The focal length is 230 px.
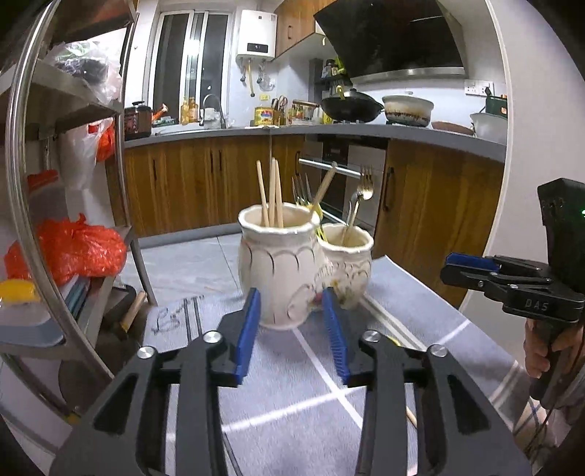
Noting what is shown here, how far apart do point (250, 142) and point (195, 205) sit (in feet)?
1.924

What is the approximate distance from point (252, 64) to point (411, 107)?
165.9 cm

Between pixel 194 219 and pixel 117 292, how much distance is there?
94.6cm

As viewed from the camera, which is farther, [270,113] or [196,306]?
[270,113]

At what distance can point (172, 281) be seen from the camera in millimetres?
1133

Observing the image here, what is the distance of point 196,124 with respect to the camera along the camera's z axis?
1.663 meters

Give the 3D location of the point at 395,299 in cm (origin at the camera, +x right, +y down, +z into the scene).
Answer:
(16.2, 9.1, 31.1)

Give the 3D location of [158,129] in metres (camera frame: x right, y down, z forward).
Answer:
(-1.153, -0.972, 1.556)

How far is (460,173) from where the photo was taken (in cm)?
44.1

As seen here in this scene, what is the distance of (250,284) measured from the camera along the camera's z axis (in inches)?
8.93

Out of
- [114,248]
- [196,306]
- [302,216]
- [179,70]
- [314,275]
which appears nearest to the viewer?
[314,275]

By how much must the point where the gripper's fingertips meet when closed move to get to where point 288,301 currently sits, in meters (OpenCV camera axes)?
(-0.001, 0.028, 0.095)

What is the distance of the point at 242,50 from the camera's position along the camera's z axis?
4.643 ft

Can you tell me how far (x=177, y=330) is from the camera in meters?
0.239

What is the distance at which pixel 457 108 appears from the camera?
752 mm

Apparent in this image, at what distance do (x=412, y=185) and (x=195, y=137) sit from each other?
1.316m

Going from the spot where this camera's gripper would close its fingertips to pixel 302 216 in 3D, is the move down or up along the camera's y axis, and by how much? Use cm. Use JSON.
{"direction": "up", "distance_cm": 6.2}

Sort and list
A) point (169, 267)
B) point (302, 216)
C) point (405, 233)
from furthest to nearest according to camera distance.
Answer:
point (169, 267)
point (405, 233)
point (302, 216)

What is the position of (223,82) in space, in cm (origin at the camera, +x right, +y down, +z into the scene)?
(-63.1, -150.7, 170.1)

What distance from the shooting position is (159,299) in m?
0.986

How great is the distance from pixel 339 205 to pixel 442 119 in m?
0.770

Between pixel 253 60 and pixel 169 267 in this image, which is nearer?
pixel 169 267

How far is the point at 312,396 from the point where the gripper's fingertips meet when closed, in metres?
0.126

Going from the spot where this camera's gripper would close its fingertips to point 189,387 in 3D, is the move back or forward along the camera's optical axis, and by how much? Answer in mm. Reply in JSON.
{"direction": "back", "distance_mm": 79}

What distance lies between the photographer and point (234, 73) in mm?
1622

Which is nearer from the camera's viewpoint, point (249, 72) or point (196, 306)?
point (196, 306)

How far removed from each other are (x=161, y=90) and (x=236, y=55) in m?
0.758
